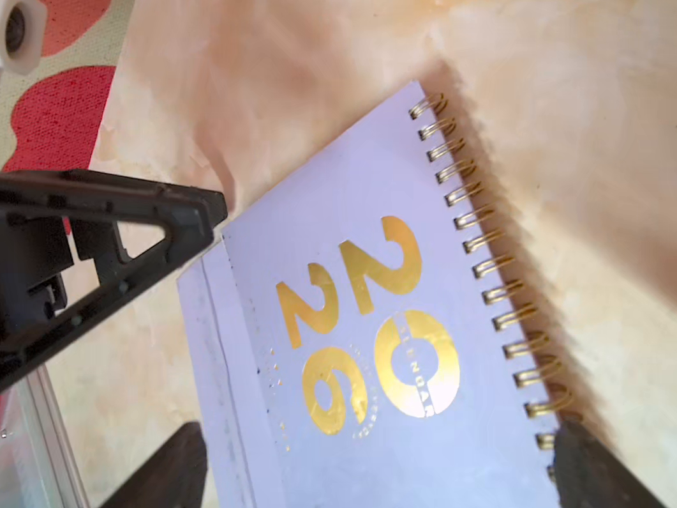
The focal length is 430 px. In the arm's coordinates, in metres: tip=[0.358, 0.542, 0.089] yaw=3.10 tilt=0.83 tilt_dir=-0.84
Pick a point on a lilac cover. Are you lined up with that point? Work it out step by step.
Lilac cover: at (390, 483)
Going straight down, the gripper lands at: (489, 383)
Offset right in the image ≈ -0.042 m
Offset up in the image ≈ -0.043 m
Image right, in the arm's axes = (cos(yaw), sin(yaw)) = (cos(3.10), sin(3.10)) = (-0.999, 0.042)
Image up, in the arm's axes = (-sin(yaw), cos(yaw)) = (-0.042, -0.999)
Move = offset right × image right + offset up × image up = -0.042 × (-0.999, 0.042) + (-0.043) × (-0.042, -0.999) = (0.044, 0.041) m
New position = tip + move = (0.358, 0.542) + (0.044, 0.041) = (0.402, 0.583) m
Length of the move = √(0.044² + 0.041²) = 0.060 m
Lined up (within 0.02 m)? 0.060 ≥ 0.02, so no
